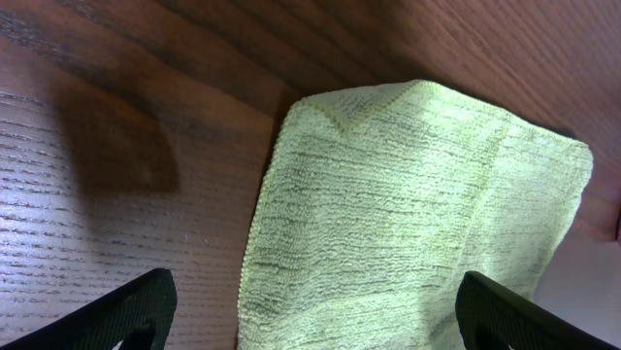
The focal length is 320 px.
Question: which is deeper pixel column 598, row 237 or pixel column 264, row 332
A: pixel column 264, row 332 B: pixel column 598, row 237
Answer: B

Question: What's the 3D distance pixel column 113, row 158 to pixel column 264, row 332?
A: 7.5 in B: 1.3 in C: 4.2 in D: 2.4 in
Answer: C

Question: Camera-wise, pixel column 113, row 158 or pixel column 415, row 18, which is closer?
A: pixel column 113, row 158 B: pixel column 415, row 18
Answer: A

